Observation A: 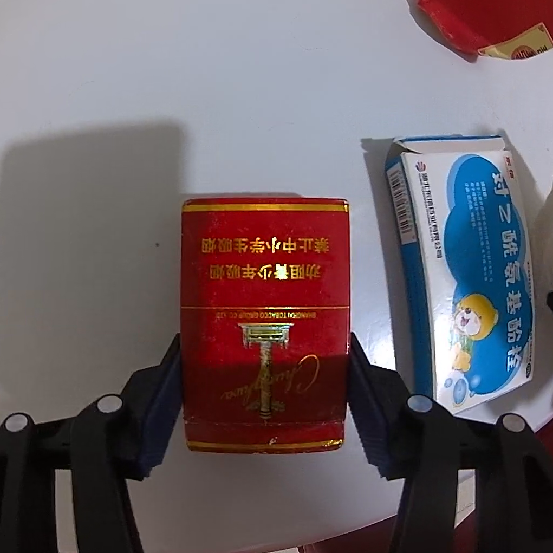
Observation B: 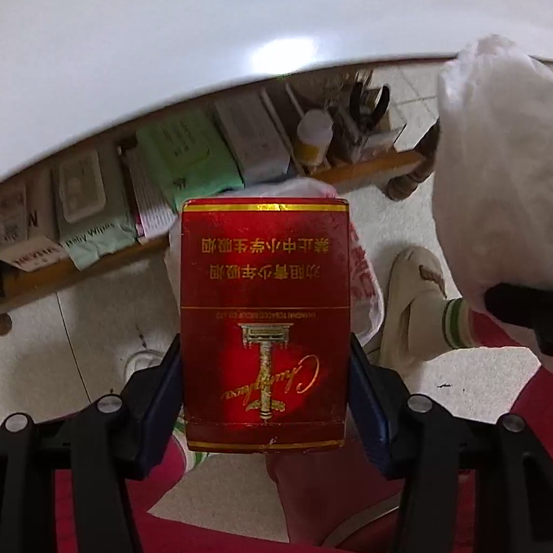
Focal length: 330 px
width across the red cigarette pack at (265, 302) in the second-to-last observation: 54 mm
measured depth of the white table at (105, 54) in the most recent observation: 119 mm
